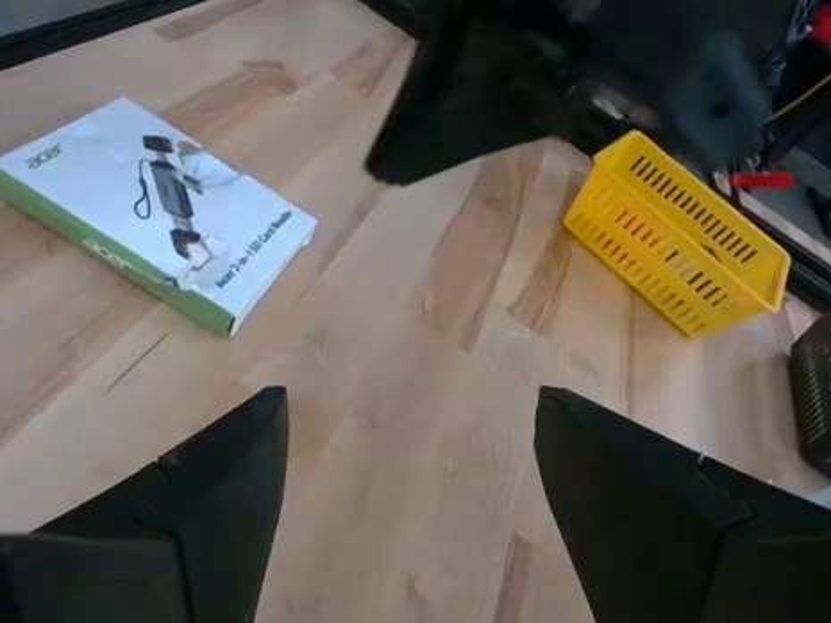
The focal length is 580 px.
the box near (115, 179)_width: 113 mm
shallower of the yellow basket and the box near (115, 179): The box
